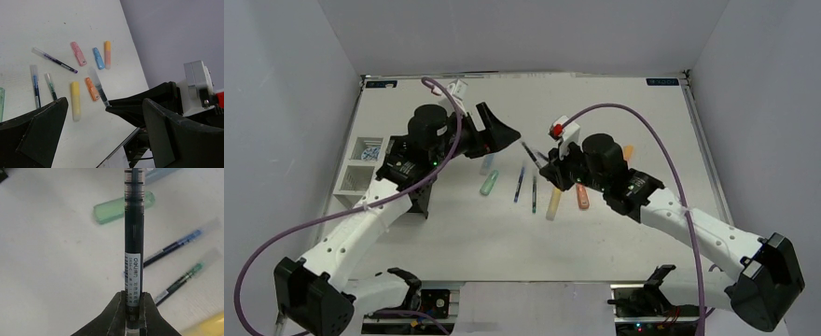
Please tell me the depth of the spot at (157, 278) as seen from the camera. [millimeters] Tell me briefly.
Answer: Approximately 331 millimetres.
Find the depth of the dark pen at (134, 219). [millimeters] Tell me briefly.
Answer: Maybe 127 millimetres.
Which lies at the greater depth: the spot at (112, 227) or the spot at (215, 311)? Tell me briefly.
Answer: The spot at (112, 227) is further away.
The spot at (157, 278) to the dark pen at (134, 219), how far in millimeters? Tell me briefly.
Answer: About 215 millimetres, straight-line.
